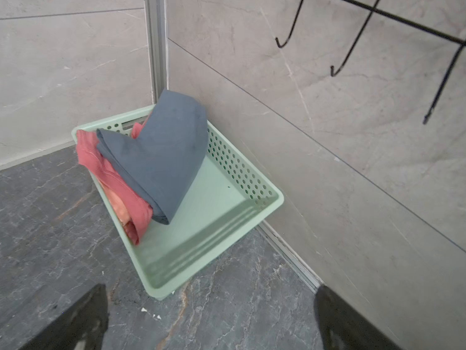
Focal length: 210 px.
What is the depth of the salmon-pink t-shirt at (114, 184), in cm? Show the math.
Physical size: about 19.0 cm
Endpoints: (78, 130), (145, 231)
Apparent size = sqrt((145 - 78)^2 + (231 - 130)^2) = 121 px
Distance = focal length * physical size / apparent size = 210 * 19.0 / 121 = 33.0 cm
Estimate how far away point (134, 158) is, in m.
0.332
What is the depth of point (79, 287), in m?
0.315
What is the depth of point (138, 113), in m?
0.456
